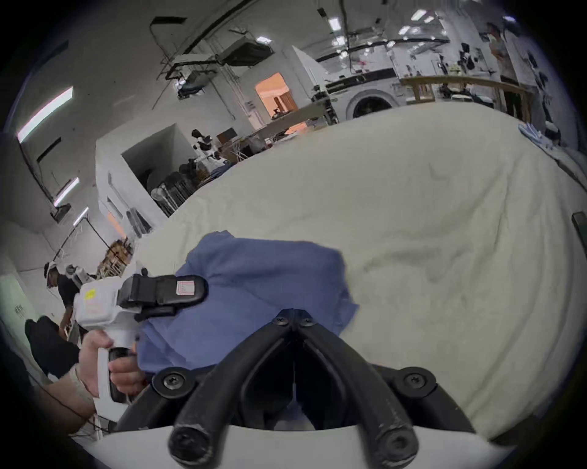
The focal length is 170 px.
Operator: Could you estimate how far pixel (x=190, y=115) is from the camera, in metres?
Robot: Approximately 3.898 metres.
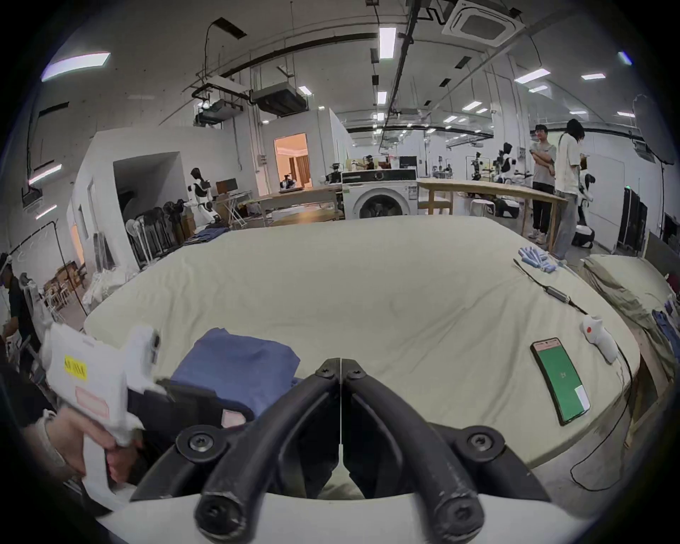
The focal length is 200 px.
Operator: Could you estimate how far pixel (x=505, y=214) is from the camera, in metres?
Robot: Approximately 3.020 metres.
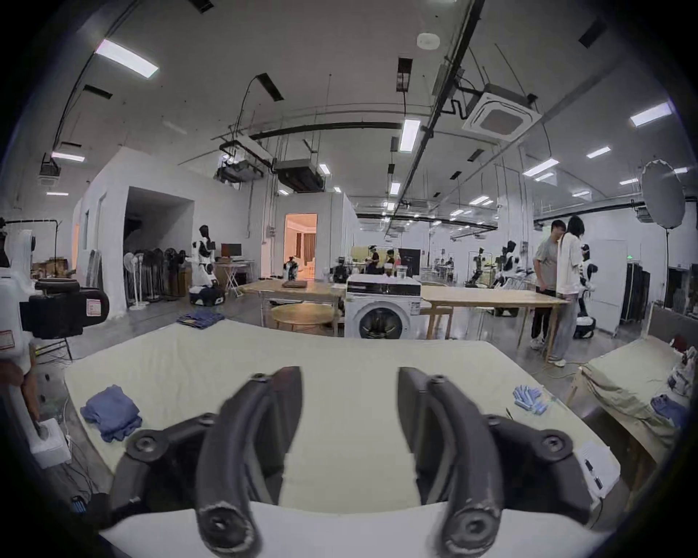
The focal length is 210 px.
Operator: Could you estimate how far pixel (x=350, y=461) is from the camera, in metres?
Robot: Approximately 0.355 metres.
